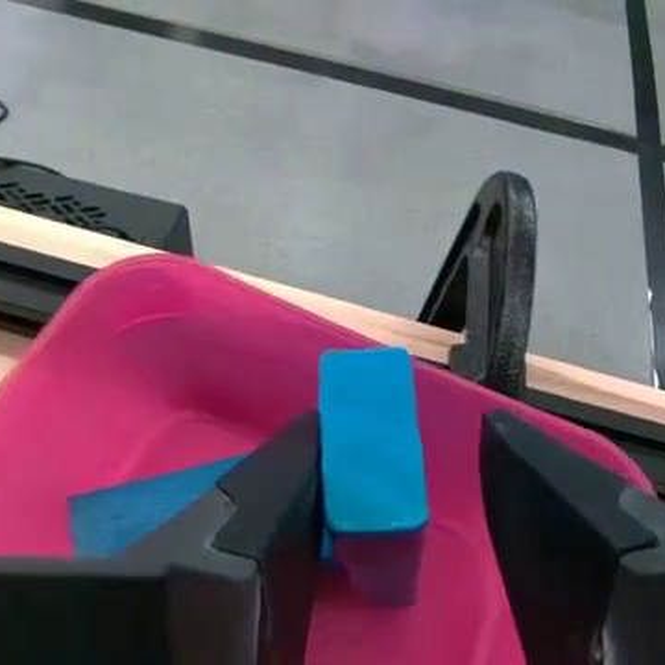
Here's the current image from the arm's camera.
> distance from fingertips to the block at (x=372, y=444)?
0.7 inches
